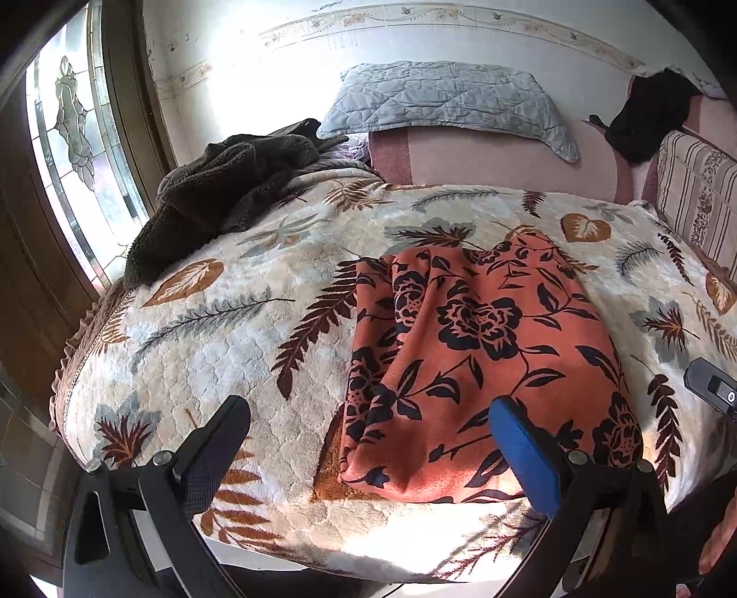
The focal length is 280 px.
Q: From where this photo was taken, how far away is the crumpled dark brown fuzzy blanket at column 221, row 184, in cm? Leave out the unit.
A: 48.1
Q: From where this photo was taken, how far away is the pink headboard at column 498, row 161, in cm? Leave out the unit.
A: 56.9
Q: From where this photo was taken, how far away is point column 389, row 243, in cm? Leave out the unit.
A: 41.6
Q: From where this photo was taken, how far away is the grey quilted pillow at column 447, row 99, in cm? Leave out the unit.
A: 46.8
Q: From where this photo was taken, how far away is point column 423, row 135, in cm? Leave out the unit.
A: 57.5
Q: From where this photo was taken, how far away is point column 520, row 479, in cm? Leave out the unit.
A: 7.6
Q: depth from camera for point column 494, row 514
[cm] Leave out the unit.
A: 15.2
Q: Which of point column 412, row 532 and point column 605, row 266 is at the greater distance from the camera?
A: point column 605, row 266
